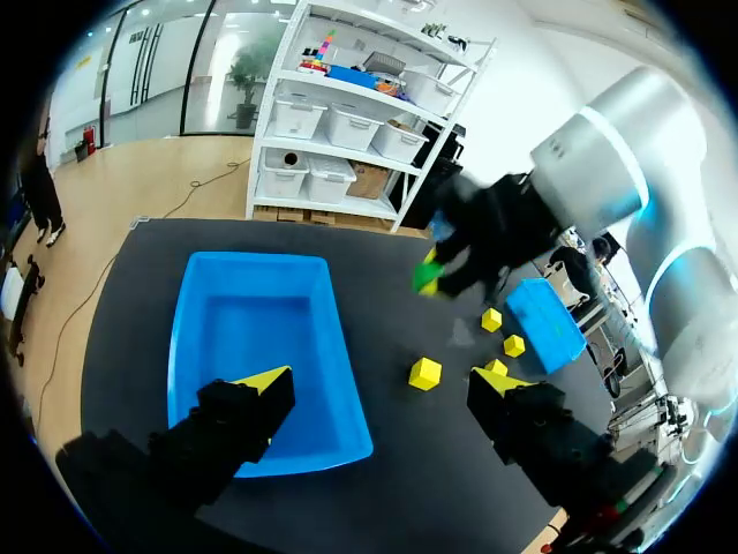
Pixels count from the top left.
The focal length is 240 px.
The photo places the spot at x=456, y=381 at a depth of 13.1 inches.
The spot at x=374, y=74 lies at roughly 41.4 inches from the camera.
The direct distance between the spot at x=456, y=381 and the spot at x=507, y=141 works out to 103.5 inches.
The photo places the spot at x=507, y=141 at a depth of 78.2 inches.
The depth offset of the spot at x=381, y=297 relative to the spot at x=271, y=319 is 4.0 inches.
